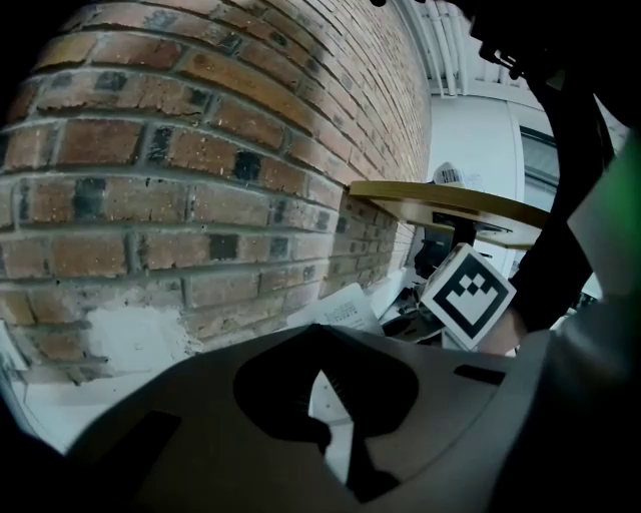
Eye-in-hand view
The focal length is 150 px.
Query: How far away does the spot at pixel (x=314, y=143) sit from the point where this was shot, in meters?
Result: Maybe 0.246 meters.
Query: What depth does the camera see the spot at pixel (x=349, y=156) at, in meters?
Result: Roughly 0.329 meters from the viewpoint.
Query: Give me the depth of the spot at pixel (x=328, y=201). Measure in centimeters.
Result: I'd say 32.1 centimeters.
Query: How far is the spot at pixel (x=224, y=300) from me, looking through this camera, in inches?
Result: Looks like 8.3 inches.
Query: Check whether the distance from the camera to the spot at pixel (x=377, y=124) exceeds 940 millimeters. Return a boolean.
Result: False
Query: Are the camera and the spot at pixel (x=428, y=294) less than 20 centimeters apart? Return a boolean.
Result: True
